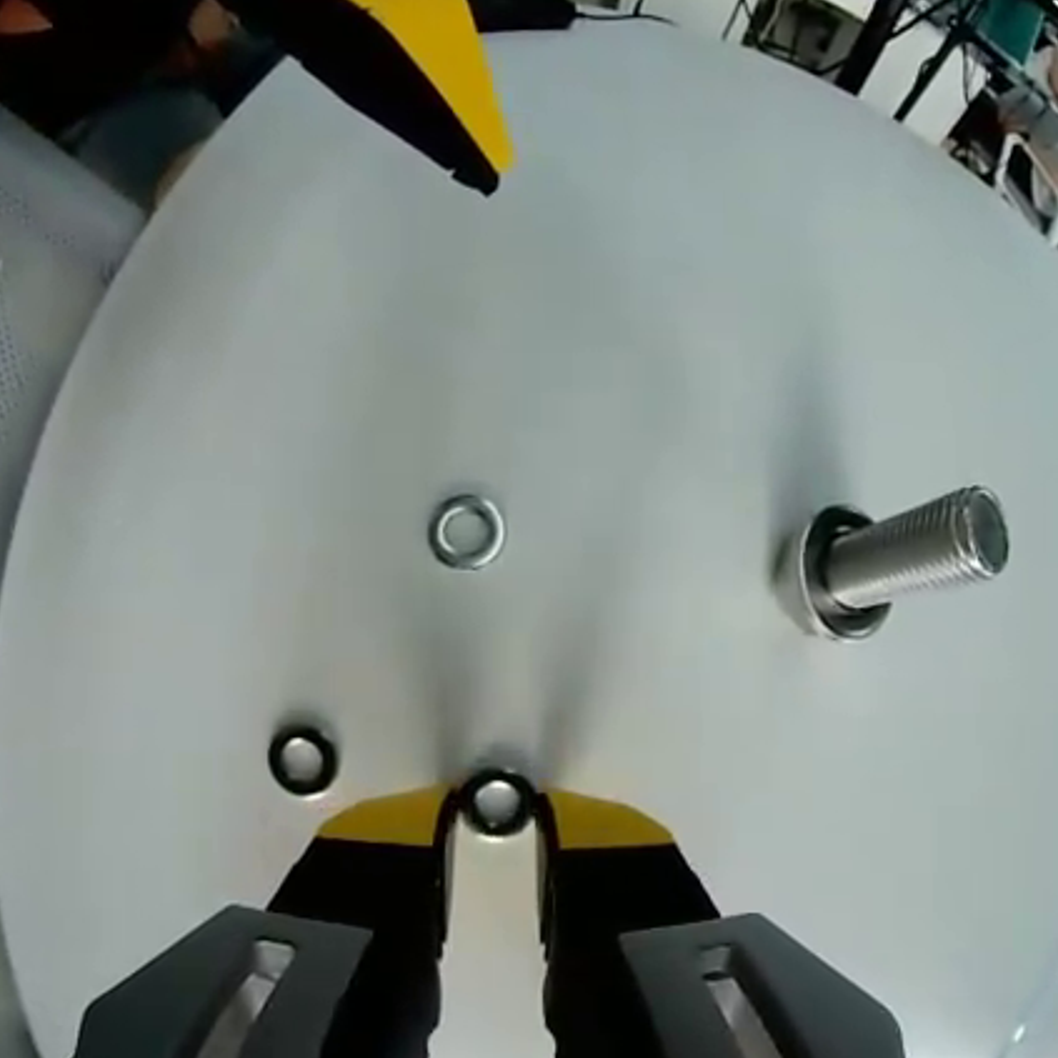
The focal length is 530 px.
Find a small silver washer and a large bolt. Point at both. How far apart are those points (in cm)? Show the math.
Small silver washer: at (461, 554), depth ≈ 13.2 cm
Large bolt: at (849, 564), depth ≈ 10.3 cm
Offset in the image plane ≈ 9.3 cm
Depth offset = 13.2 - 10.3 = 2.9 cm
Straight-line distance = sqrt(offset in the image plane^2 + depth offset^2) = sqrt(9.3^2 + 2.9^2) = 9.7 cm
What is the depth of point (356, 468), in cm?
13.7
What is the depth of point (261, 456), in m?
0.138
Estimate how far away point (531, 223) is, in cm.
15.2
